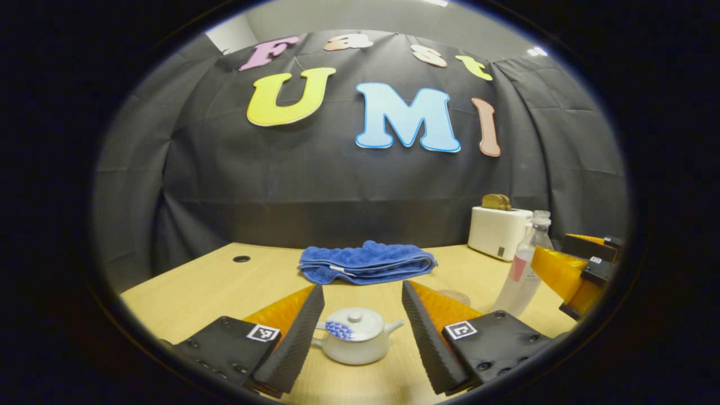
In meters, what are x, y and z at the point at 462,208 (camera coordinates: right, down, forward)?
(0.361, 0.011, 0.567)

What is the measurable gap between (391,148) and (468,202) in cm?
35.0

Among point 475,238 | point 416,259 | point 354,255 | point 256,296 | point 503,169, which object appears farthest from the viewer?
point 503,169

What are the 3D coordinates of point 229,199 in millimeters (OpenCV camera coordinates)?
(-473, -26, 522)

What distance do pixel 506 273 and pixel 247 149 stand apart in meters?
0.893

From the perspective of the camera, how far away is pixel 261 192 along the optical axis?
1.766ft

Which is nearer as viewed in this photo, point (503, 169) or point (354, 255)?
point (354, 255)

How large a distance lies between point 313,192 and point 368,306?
41.0 cm

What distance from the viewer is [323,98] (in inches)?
20.37

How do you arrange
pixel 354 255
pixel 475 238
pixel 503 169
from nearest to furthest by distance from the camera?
pixel 354 255 → pixel 475 238 → pixel 503 169

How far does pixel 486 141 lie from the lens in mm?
534

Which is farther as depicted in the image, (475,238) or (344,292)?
(475,238)

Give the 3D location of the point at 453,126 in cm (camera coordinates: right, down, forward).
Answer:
(34.0, -33.5, 54.1)

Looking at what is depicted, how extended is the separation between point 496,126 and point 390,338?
877 millimetres

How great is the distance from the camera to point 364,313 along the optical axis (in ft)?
0.500

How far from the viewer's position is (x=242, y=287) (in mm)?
291

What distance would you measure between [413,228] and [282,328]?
1.825 feet

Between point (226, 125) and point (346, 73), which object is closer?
point (226, 125)

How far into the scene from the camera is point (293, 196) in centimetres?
55.1

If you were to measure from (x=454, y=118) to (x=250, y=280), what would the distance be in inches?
33.93

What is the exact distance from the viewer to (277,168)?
0.539 m

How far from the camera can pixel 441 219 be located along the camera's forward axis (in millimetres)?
579

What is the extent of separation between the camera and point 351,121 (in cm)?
54.7
